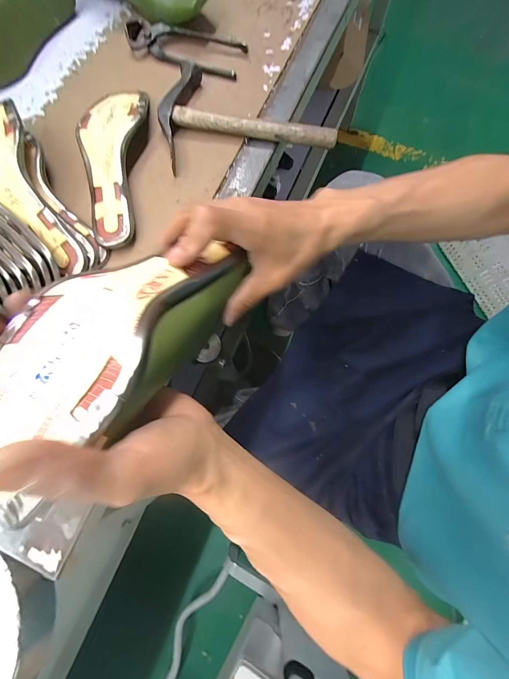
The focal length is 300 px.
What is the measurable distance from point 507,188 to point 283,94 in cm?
32.1

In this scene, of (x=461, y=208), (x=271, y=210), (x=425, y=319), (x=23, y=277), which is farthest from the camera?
(x=425, y=319)

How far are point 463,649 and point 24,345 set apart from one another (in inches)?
11.75

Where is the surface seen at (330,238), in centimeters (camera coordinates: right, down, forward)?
(6.4, -8.6, 25.6)

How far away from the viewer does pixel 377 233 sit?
27.4cm

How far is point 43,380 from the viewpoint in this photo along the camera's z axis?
0.488 ft

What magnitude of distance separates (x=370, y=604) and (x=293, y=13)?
744mm

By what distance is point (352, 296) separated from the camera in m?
0.36

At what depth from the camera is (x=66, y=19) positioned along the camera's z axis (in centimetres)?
45.6

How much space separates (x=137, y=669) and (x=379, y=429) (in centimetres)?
120.8

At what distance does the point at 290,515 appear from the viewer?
20.8cm

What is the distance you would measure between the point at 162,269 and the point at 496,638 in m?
0.30

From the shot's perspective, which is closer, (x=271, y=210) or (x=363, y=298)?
(x=271, y=210)

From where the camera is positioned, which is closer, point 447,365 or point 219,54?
point 447,365

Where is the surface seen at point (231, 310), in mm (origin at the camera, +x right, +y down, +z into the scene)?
(-19, -24, 254)

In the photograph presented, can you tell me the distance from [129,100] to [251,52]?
0.20 metres

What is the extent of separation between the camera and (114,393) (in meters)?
0.15

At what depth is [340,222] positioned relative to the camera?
25.3 cm

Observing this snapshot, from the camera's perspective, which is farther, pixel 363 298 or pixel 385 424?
pixel 385 424

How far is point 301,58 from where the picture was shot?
0.44m

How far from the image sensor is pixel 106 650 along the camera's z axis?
95.4 cm

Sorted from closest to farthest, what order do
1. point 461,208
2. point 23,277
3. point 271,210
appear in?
point 271,210, point 461,208, point 23,277

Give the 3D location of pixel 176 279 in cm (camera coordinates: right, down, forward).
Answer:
(-5.3, -4.0, 20.5)
